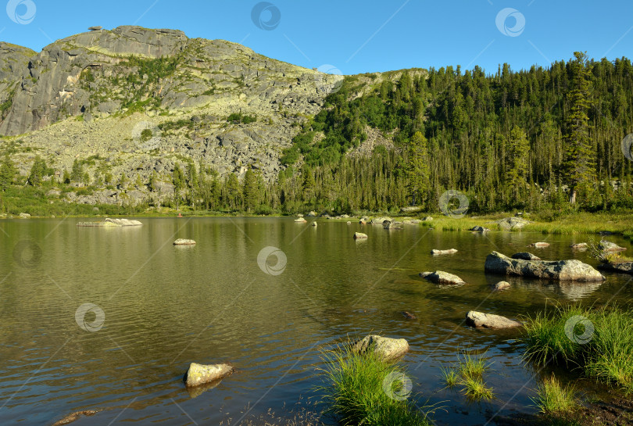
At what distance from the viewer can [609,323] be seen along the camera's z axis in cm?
1198

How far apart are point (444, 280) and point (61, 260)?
38.4 meters

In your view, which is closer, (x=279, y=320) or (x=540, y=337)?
(x=540, y=337)

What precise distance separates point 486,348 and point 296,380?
294 inches

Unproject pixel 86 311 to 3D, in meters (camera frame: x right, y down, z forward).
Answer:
(-12.76, 5.46, 20.30)

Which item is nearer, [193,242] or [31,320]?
[31,320]

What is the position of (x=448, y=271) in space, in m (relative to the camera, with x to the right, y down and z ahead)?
(11.12, 4.92, 30.72)

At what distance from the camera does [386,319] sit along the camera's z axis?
1822 centimetres

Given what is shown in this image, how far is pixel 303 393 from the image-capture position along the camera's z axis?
10.9 m

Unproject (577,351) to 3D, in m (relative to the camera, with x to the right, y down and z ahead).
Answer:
(8.54, 4.52, 11.95)

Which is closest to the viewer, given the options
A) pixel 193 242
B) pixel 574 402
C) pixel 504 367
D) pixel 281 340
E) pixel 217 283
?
pixel 574 402

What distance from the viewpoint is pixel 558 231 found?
5809cm

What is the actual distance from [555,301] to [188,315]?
65.2 ft

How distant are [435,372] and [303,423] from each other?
5.20 meters

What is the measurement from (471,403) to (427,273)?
62.0 ft

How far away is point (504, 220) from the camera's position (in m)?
71.9

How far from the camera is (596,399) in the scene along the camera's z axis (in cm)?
955

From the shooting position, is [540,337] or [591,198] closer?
[540,337]

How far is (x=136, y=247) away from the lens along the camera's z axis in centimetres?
5175

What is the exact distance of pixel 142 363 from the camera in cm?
1325

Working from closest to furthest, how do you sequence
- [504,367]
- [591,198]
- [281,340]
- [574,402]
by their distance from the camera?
1. [574,402]
2. [504,367]
3. [281,340]
4. [591,198]

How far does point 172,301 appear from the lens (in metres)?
22.5

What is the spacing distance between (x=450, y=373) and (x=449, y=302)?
10.4m
